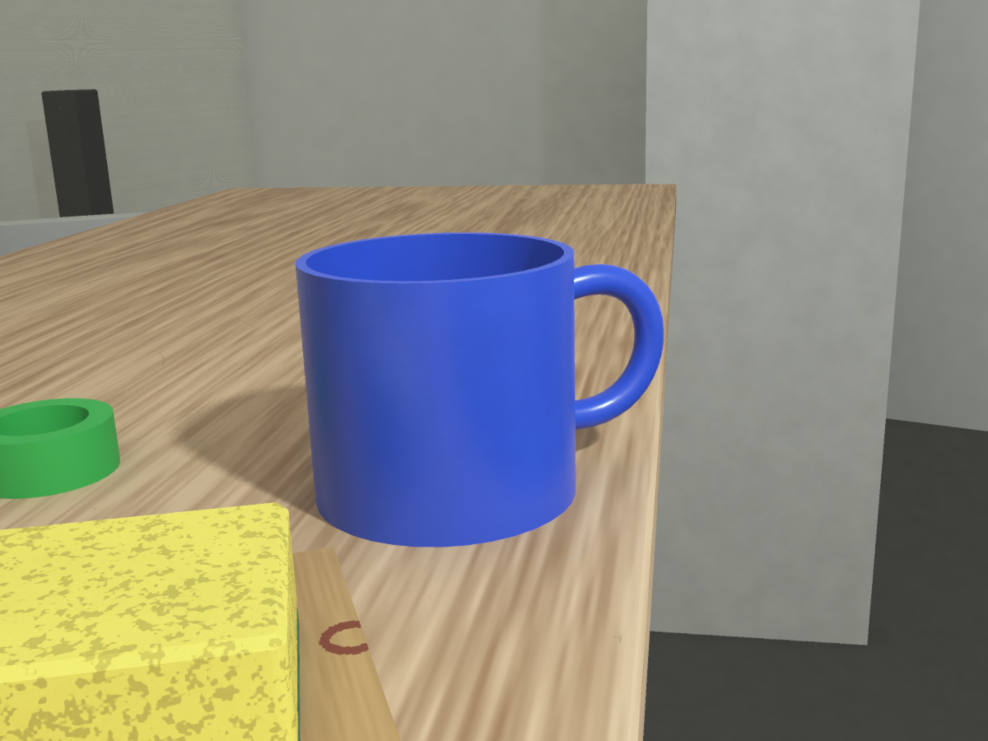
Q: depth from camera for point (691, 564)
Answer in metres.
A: ~1.952 m
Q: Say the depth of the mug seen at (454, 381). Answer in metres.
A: ~0.284 m
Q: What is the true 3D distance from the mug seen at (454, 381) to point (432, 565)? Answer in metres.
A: ~0.051 m
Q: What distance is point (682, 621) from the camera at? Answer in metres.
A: ~1.989 m
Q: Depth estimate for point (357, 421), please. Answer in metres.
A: ~0.293 m
